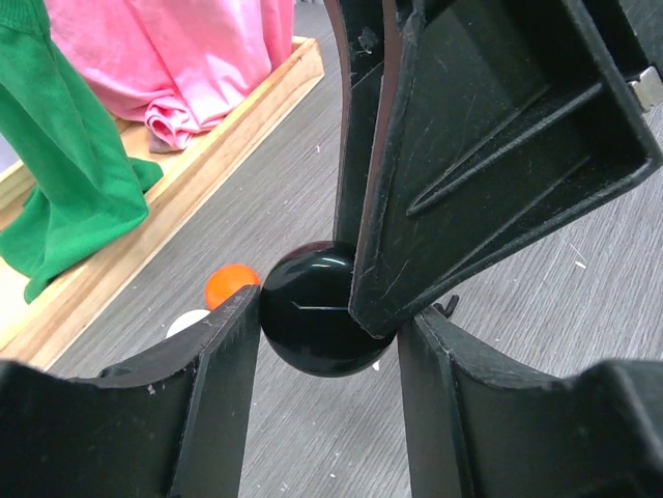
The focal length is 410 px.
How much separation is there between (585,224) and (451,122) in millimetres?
320

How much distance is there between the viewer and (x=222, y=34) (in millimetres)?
466

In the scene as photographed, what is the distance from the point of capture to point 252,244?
0.41 metres

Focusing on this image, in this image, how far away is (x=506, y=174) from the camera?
9.8 cm

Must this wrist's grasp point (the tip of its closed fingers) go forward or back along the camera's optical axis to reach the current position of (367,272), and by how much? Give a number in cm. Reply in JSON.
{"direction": "back", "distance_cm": 4.6}

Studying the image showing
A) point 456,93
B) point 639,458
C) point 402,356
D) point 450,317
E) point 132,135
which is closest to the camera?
point 639,458

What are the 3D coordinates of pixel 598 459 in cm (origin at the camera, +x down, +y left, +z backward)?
(2.1, -2.7, -4.1)

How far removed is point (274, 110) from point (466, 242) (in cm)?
45.6

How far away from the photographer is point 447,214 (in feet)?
0.33

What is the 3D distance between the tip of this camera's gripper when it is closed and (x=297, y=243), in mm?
251

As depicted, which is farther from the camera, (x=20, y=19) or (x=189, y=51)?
(x=189, y=51)

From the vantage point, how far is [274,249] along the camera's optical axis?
1.304 feet

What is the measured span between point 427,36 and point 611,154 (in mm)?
51

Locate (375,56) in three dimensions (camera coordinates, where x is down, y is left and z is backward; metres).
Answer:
(-0.065, -0.015, -0.135)

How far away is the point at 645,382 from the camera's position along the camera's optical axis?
0.04 metres

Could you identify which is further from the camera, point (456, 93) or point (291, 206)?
point (291, 206)

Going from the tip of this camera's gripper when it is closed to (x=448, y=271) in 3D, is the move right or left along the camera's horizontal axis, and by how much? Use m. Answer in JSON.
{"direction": "right", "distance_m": 0.033}

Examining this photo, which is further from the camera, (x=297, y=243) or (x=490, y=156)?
(x=297, y=243)

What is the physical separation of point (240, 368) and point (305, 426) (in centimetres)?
19.8

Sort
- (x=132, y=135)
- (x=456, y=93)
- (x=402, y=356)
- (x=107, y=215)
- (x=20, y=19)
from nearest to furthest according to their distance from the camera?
(x=456, y=93), (x=402, y=356), (x=20, y=19), (x=107, y=215), (x=132, y=135)

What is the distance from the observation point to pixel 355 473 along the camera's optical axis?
266 millimetres

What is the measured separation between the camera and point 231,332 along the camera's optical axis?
0.342 feet

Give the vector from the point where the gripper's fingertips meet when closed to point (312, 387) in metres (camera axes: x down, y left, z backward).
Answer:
(0.087, 0.012, -0.158)

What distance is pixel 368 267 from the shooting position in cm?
10.3

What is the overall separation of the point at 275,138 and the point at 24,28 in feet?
0.98

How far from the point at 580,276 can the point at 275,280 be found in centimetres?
28.5

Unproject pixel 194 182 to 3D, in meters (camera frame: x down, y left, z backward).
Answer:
(-0.074, 0.148, -0.437)
